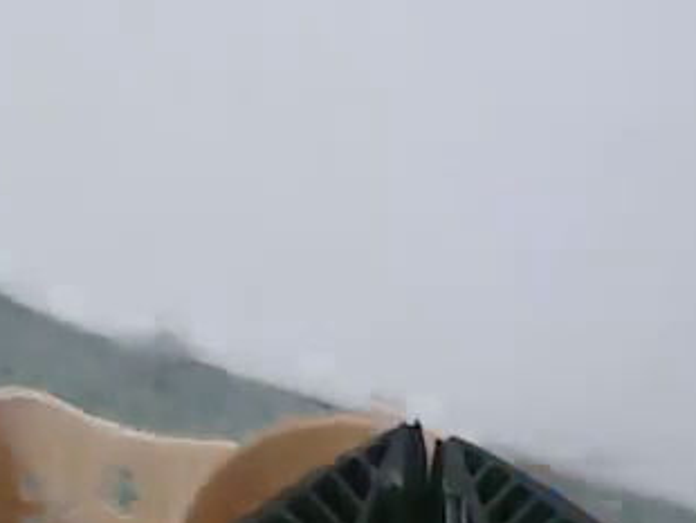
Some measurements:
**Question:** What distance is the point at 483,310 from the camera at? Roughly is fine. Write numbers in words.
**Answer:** Fifty-three centimetres

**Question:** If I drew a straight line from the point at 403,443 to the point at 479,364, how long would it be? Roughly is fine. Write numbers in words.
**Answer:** Forty-two centimetres

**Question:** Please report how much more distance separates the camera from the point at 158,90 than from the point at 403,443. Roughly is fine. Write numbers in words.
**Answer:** Forty centimetres

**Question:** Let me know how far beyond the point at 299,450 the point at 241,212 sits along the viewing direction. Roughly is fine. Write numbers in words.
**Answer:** Twenty-seven centimetres

